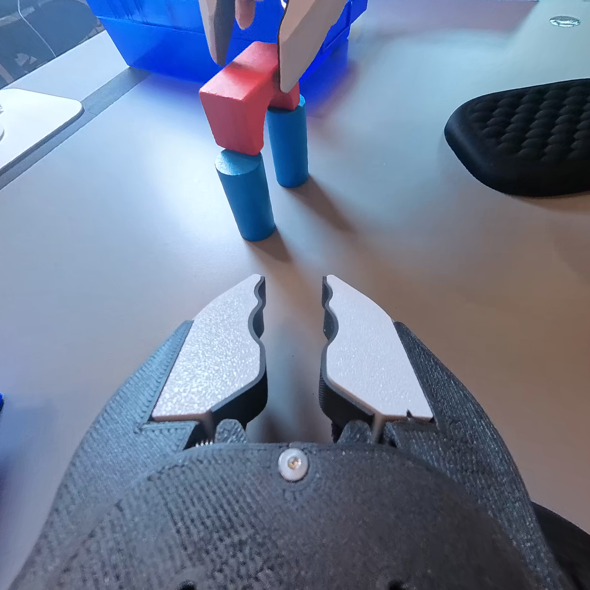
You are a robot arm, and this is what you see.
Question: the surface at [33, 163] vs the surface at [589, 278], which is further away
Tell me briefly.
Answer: It's the surface at [33, 163].

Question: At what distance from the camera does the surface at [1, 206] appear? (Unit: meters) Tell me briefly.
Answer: Estimated at 0.235 metres.

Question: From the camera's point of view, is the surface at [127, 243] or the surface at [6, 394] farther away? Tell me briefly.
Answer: I'd go with the surface at [127, 243].

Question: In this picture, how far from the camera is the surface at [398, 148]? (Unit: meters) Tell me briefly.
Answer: The camera is 0.240 metres from the surface at [398, 148].

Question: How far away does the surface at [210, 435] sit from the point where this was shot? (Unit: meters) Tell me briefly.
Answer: About 0.065 metres from the camera.

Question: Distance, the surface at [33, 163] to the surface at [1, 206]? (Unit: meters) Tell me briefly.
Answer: Straight line: 0.062 metres.

